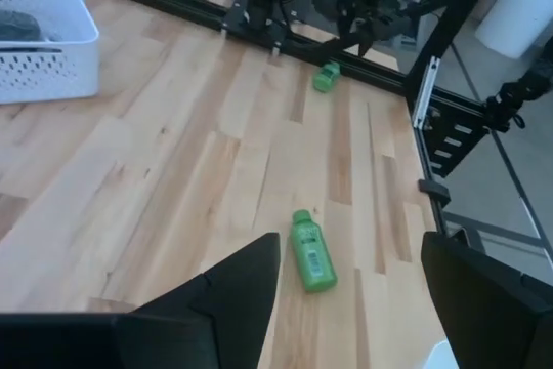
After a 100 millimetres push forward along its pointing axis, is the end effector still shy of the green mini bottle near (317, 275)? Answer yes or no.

yes

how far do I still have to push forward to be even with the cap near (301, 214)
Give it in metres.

The cap near (301, 214): 0.284 metres.

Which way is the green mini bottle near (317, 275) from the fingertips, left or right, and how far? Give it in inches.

0.8 inches to the left, roughly.

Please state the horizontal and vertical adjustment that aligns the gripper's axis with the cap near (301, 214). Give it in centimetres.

The gripper should go 4.2 centimetres to the left and 11.8 centimetres down.

